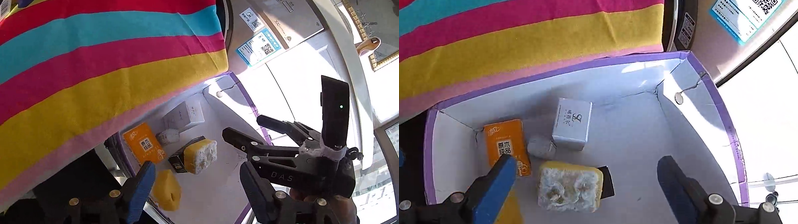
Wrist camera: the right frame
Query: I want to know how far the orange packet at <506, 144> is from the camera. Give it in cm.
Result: 23.9 centimetres
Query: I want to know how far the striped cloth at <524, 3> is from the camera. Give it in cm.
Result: 18.3 centimetres
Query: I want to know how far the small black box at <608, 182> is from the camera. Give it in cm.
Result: 22.6 centimetres
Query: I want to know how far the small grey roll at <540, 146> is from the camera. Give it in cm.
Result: 22.7 centimetres
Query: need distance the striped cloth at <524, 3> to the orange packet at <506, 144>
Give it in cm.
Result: 16.7 centimetres
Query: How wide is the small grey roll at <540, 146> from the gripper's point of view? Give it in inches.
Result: 1.4 inches
